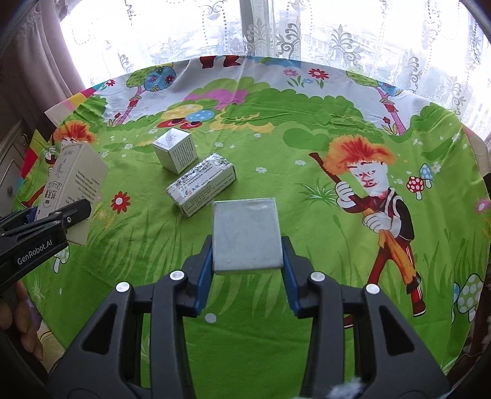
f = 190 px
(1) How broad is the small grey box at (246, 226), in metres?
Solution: Close to 0.039 m.
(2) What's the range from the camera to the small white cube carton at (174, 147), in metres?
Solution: The depth is 0.208 m.
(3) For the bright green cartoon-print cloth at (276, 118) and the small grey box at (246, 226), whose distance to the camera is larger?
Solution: The more distant is the bright green cartoon-print cloth.
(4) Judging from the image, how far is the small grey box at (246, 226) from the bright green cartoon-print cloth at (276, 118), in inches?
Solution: My estimate is 9.2 in.
